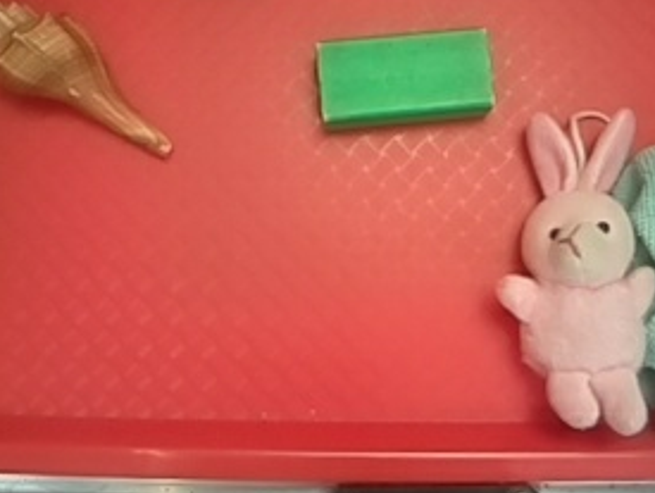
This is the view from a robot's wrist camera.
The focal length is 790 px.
Question: Quick one: depth of pixel (x=575, y=8)? Roughly is fine. Say it as you would aloud.
Answer: Twenty-nine centimetres

Question: Which object has the greater depth, pixel (x=615, y=391) or pixel (x=82, y=20)?
Answer: Pixel (x=82, y=20)

Question: From pixel (x=615, y=391), how far is pixel (x=82, y=20)? Roughly is fine. Say it as you would aloud.
Answer: Twenty-three centimetres

Question: Pixel (x=353, y=34) closer than 60 centimetres to the lens? True or false?
Answer: True

Question: Pixel (x=422, y=272) — depth? Roughly is fine. Say it as you would aloud.
Answer: Twenty-eight centimetres

Question: Quick one: depth of pixel (x=279, y=451)? Roughly is fine. Say it as you would aloud.
Answer: Twenty-seven centimetres

Question: How long would a straight line from pixel (x=279, y=451) to pixel (x=422, y=272) be? Roughly is fine. Say it as you would aloud.
Answer: Eight centimetres

Question: Using depth, how far is pixel (x=498, y=320) from pixel (x=575, y=8)? Roughly is fine. Say it as you would aloud.
Answer: Twelve centimetres

